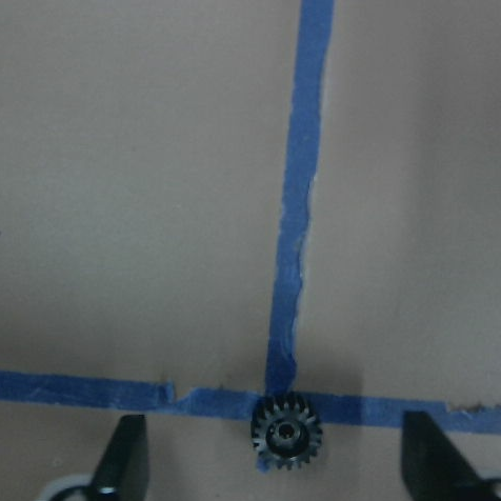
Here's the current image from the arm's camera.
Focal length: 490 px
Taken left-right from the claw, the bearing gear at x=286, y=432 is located 0.4 cm to the right.
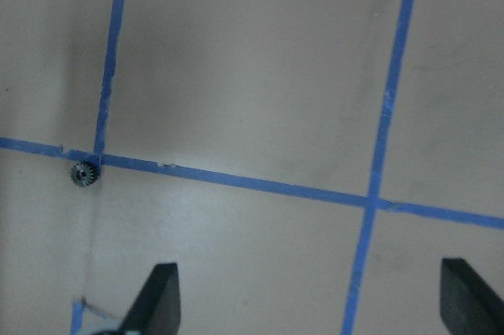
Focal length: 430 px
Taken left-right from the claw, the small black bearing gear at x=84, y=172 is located 18.2 cm to the left.
